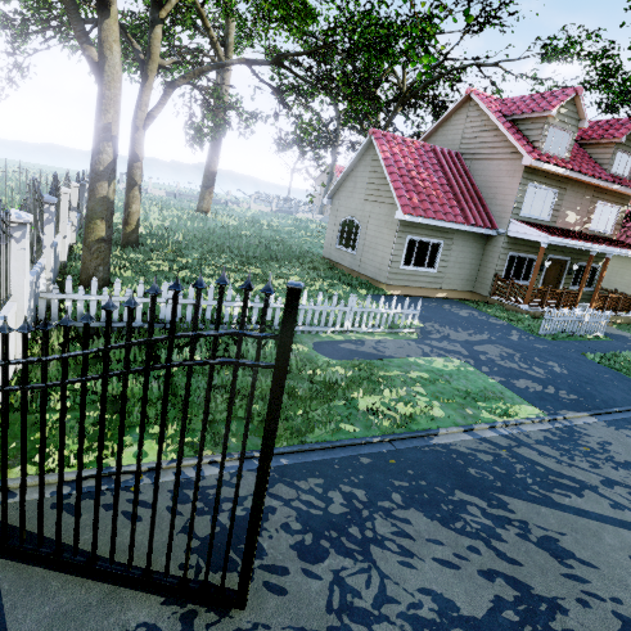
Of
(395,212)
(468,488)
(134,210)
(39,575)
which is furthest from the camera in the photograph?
(395,212)

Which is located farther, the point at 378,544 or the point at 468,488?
the point at 468,488

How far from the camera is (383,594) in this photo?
4.16 metres

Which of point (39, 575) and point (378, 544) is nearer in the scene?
point (39, 575)

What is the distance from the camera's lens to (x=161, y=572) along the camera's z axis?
12.2ft

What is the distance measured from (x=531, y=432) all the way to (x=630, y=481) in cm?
156

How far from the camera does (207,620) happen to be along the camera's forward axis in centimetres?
359

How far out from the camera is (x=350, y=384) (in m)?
8.37

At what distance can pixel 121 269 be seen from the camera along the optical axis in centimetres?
1246

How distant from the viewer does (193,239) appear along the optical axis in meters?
19.7

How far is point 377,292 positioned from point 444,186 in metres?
5.87

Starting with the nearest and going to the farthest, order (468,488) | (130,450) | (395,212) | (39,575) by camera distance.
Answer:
(39,575) → (130,450) → (468,488) → (395,212)

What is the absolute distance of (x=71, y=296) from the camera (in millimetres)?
8152

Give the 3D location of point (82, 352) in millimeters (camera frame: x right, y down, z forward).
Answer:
(-1800, 283, 3144)

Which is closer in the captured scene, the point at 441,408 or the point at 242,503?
the point at 242,503

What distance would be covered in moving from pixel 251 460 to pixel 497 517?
3.31 metres

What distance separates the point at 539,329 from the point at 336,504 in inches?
527

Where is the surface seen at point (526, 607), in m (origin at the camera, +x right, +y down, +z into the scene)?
(2.10, 2.90, 4.34)

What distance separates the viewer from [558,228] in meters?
19.0

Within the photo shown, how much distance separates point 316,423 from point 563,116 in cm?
1776

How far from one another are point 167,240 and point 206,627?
1767 cm

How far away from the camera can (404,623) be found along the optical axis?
3.91 metres

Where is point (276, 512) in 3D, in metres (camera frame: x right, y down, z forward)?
(-0.46, 2.27, 4.89)
